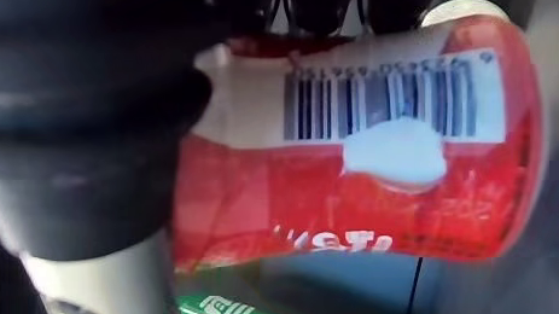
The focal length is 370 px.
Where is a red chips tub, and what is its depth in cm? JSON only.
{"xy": [397, 143], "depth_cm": 8.1}
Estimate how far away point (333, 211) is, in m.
0.085
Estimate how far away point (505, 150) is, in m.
0.078
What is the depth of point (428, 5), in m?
0.093
